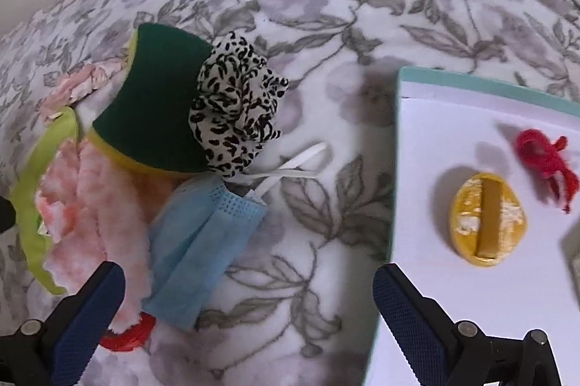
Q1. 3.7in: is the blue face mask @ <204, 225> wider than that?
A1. no

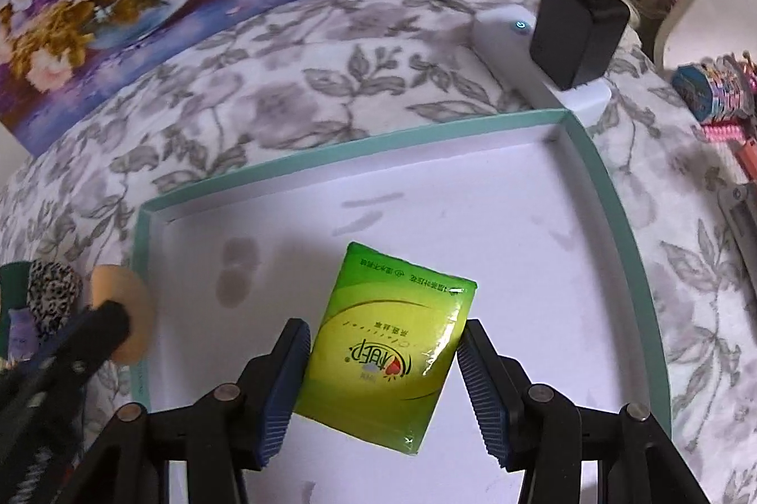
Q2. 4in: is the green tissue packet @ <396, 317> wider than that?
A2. no

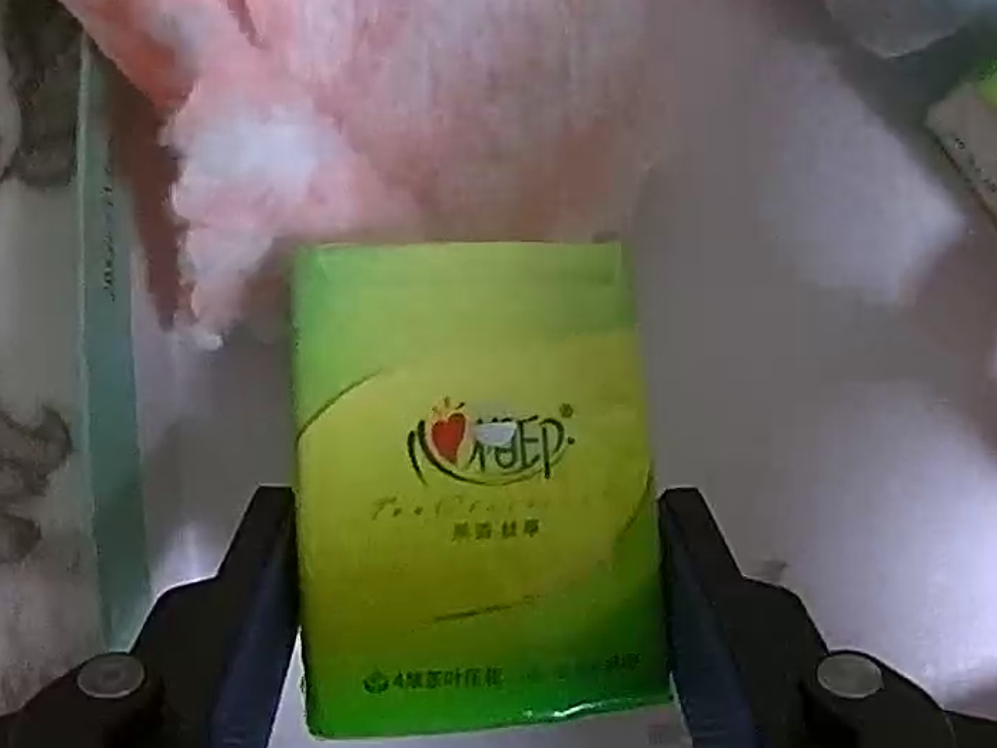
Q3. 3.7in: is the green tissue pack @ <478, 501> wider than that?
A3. no

